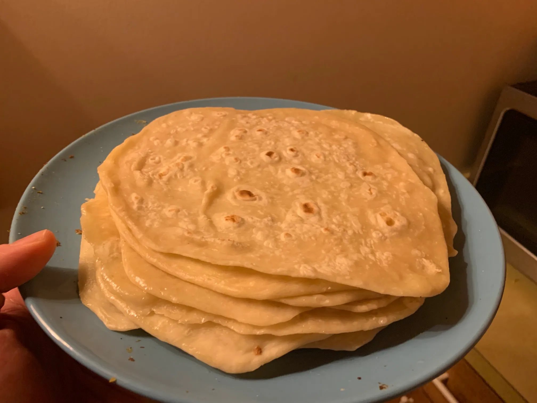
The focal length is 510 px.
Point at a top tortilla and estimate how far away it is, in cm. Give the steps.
Location: (281, 199)
Opposite edges: (107, 159), (442, 234)
Span in pixels = √((442 − 107)² + (234 − 159)²) = 343 px
Physical span ≈ 18.5 cm
Distance = focal length × physical span ÷ span in pixels = 510 × 18.5 ÷ 343 = 27.5 cm
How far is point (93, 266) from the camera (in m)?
0.27
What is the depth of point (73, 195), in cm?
31.8
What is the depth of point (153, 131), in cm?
32.6
